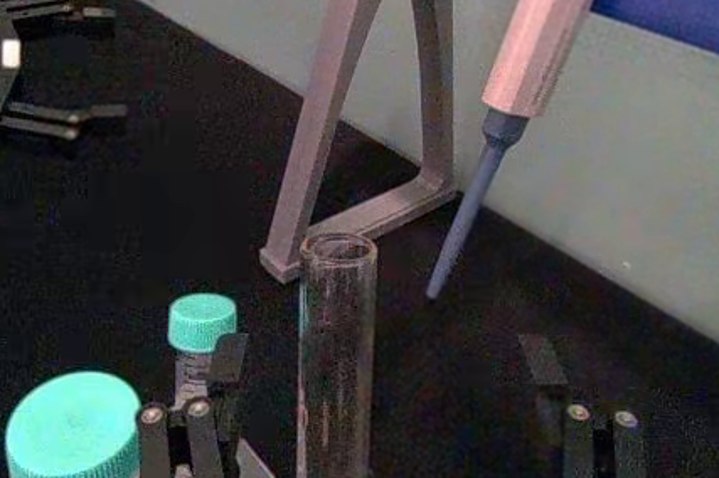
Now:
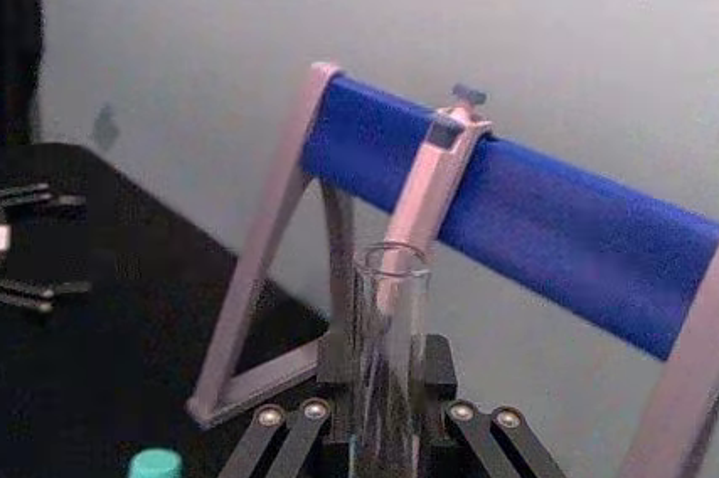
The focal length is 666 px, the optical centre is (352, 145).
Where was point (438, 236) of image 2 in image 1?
[592, 7]
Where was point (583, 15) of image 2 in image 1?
out of view
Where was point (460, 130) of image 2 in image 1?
out of view
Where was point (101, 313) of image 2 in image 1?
[156, 161]
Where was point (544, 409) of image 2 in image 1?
[699, 254]
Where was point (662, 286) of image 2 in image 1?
out of view
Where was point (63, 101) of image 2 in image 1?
out of view
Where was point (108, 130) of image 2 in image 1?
out of view
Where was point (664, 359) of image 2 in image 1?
out of view
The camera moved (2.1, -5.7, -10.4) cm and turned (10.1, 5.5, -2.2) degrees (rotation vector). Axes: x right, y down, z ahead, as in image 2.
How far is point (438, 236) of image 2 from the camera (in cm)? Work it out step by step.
Match in image 1: (592, 7)
Lens distortion: small
Without the rotation = (592, 7) rotated by (-10.1, -5.5, 2.2) degrees = (521, 136)
Disparity in y = 136 - 236 = -100 px
Pixels from centre = 136 - 145 = -9 px
Depth = (focal length * move down - pixels from centre * move ahead) / disparity = (666 * (-5.7) - (-9) * (-10.4)) / (-100) = (-3796.2 - 93.6) / (-100) = -3889.8 / (-100) = 38.9 cm
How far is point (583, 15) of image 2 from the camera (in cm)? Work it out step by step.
Match in image 1: out of view, so can't triangulate
Estimated depth ~ 43.4 cm
